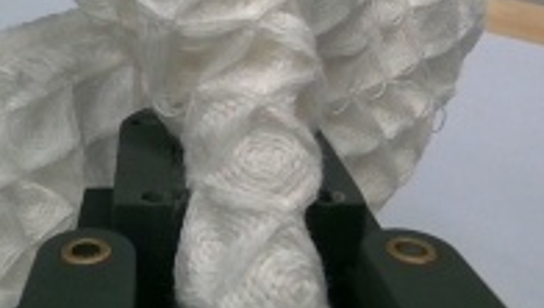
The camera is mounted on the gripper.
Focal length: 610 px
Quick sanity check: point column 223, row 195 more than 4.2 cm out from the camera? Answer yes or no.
yes

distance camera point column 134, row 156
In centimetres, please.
9 cm or so.

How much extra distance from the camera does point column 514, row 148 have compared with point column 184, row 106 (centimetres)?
Just about 24 cm.

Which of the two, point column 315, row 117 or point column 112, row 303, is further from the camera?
The farther one is point column 315, row 117.

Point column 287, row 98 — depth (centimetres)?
About 8 cm from the camera.

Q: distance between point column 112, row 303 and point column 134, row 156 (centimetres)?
Straight line: 3 cm.

